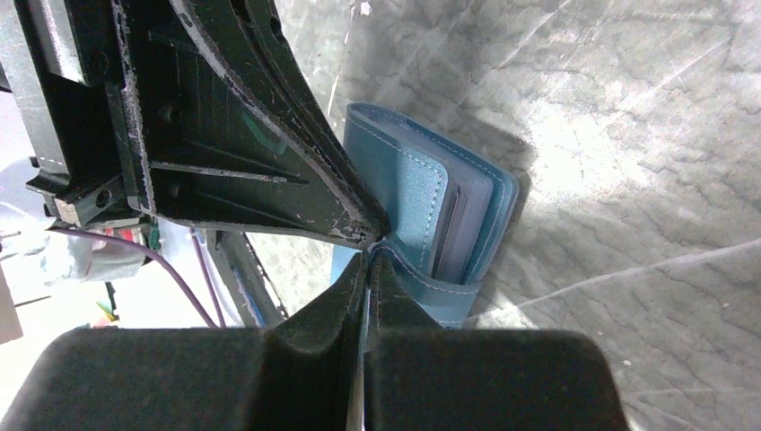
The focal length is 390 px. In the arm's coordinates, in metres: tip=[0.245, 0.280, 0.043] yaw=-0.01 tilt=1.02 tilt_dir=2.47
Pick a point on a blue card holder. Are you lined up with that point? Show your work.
Blue card holder: at (403, 174)
Where the gripper would land, going straight down: (435, 242)
Offset right in the image ≈ 0.009 m (measured parallel to the ground, though from here the point appears left of the landing spot)
Offset up in the image ≈ 0.034 m
Image right, in the arm's axes = (cos(yaw), sin(yaw)) = (cos(-0.01), sin(-0.01)) = (1.000, -0.010)
Image up, in the arm's axes = (-sin(yaw), cos(yaw)) = (0.010, 1.000)
Move = offset right · image right + offset up · image up = 0.009 · (1.000, -0.010) + 0.034 · (0.010, 1.000) = (0.009, 0.034) m
New position = tip + move = (0.245, 0.280) + (0.009, 0.034) = (0.254, 0.314) m
Length of the move = √(0.009² + 0.034²) = 0.035 m
Lined up (within 0.02 m)? 0.035 ≥ 0.02, so no
